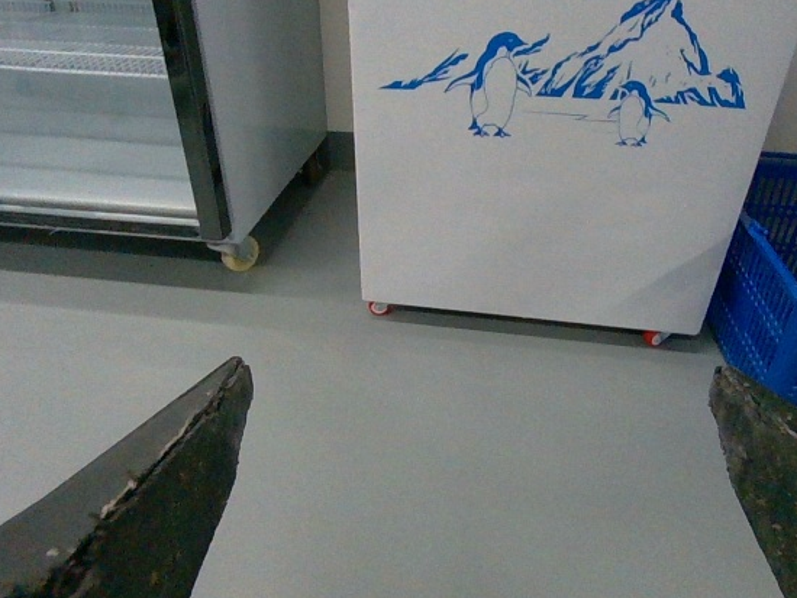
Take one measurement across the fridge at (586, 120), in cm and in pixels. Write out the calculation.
Actual size ≈ 48.1 cm
Endpoints: (355, 120), (768, 120)
Size in pixels = 768 - 355 = 413 px
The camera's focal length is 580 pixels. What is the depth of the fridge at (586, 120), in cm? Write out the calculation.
Depth = focal length * actual size / size in pixels = 580 * 48.1 / 413 = 67.5 cm
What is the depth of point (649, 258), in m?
0.77
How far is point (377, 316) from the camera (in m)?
0.92
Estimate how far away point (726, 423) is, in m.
0.10
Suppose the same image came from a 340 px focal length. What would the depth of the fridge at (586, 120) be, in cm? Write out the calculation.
Depth = focal length * actual size / size in pixels = 340 * 48.1 / 413 = 39.6 cm
